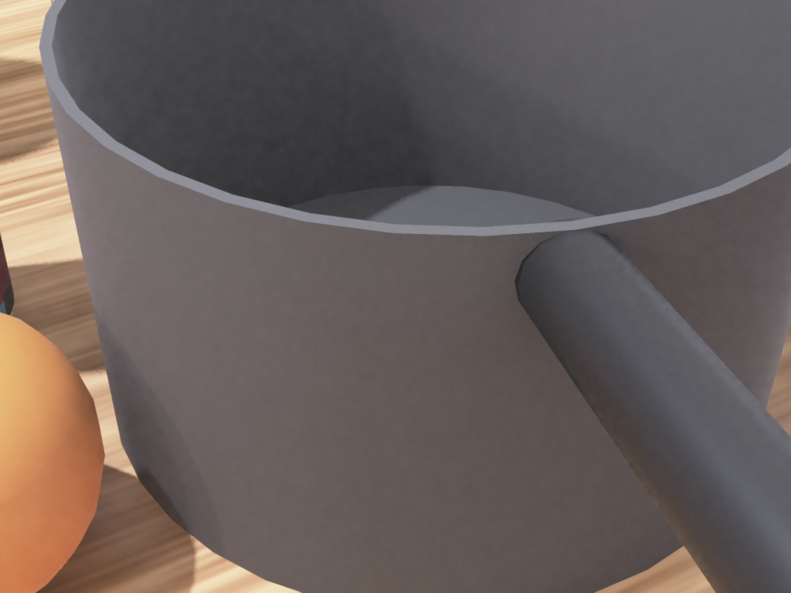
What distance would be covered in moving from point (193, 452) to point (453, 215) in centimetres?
16.8

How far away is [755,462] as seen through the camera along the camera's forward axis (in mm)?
174

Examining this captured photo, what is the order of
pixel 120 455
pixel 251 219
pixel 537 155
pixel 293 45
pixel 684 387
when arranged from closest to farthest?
pixel 684 387 → pixel 251 219 → pixel 120 455 → pixel 293 45 → pixel 537 155

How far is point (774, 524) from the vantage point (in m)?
0.164

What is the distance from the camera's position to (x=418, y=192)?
460mm

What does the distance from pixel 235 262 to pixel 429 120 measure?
201 mm

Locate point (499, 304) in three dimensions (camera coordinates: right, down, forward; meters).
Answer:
(0.021, 0.002, 0.253)

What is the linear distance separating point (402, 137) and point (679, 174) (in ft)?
0.323

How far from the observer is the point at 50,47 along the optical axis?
304 millimetres

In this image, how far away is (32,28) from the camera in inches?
22.58

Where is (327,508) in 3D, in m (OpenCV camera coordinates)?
(-0.016, 0.049, 0.296)

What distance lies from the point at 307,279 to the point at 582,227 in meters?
0.055

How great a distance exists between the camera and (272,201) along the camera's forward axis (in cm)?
44.6

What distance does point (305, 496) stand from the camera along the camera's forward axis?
29.6cm

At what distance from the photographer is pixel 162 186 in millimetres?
259

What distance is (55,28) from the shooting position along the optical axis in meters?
0.313

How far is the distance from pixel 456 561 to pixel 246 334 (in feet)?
0.253

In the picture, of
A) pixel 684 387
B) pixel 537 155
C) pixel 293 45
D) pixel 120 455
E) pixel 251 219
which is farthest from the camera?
pixel 537 155

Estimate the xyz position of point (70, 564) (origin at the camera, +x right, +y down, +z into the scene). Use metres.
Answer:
(-0.083, 0.068, 0.327)

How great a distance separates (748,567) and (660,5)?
0.867 feet

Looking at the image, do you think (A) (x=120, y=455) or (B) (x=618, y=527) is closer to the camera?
(B) (x=618, y=527)

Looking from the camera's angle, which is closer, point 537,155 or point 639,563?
point 639,563

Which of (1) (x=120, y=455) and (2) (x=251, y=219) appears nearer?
(2) (x=251, y=219)
